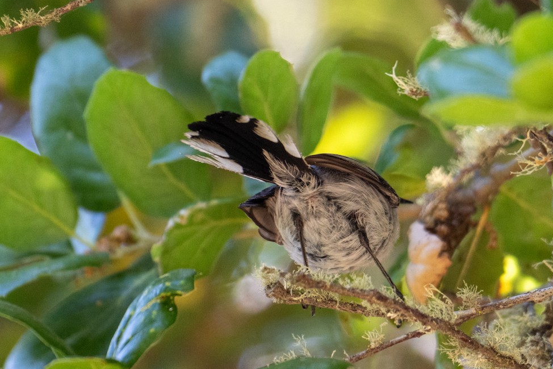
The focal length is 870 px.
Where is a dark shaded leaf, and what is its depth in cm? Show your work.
Position in the image: (67, 120)
Endpoints: (58, 42), (86, 207)
Apparent size = sqrt((86 - 58)^2 + (207 - 42)^2) = 167 px
Real size: about 6.4 cm
Distance from the camera = focal length * real size / apparent size = 870 * 6.4 / 167 = 33.3 cm
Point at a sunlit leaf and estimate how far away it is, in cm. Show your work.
Position in the image: (137, 142)
Endpoints: (104, 74), (180, 207)
Apparent size = sqrt((180 - 104)^2 + (207 - 74)^2) = 153 px
Real size: about 5.5 cm
Distance from the camera = focal length * real size / apparent size = 870 * 5.5 / 153 = 31.3 cm
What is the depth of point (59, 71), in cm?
33.8
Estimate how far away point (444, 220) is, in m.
0.290
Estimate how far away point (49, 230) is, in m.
0.318
